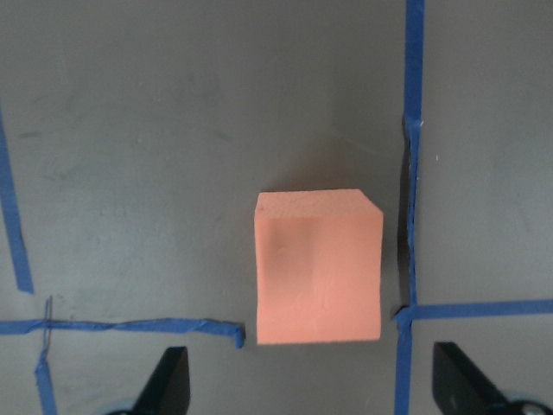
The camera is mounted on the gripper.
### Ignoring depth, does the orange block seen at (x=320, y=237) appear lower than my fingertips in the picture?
No.

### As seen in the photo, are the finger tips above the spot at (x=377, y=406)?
Yes.

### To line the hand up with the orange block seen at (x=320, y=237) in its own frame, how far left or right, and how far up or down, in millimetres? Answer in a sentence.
To center the orange block seen at (x=320, y=237) on the tool axis, the gripper moves 6 millimetres right and 43 millimetres up.

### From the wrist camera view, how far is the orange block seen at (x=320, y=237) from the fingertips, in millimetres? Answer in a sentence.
The straight-line distance between the gripper tips and the orange block seen at (x=320, y=237) is 49 millimetres.

